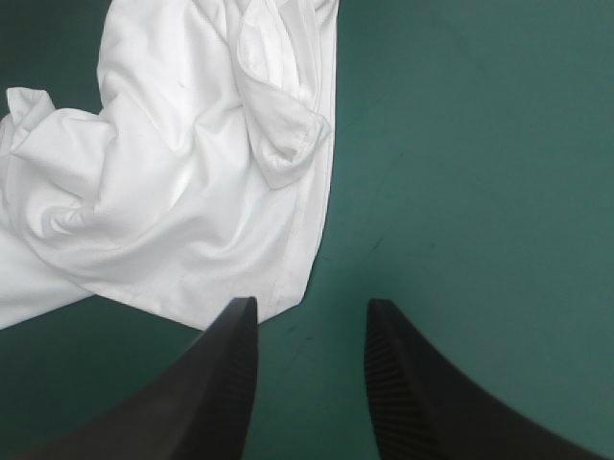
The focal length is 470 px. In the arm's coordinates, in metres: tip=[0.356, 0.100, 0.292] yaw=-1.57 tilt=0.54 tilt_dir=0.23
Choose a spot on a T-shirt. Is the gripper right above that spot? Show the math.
T-shirt: pixel (182, 181)
Where the gripper would land: (346, 303)
Offset right in the image ~ -0.120 m
Offset up in the image ~ 0.085 m
Image right, in the arm's axes = (cos(yaw), sin(yaw)) = (cos(-1.57), sin(-1.57)) = (0.001, -1.000)
Image up, in the arm's axes = (-sin(yaw), cos(yaw)) = (1.000, 0.001)
Move = offset right * image right + offset up * image up = -0.120 * (0.001, -1.000) + 0.085 * (1.000, 0.001) = (0.085, 0.120) m
Target = tip + move = (0.356, 0.100) + (0.085, 0.120) = (0.441, 0.220) m
Distance to move = sqrt(0.085**2 + 0.120**2) = 0.147 m
Lined up (within 0.02 m)? 0.147 >= 0.02, so no
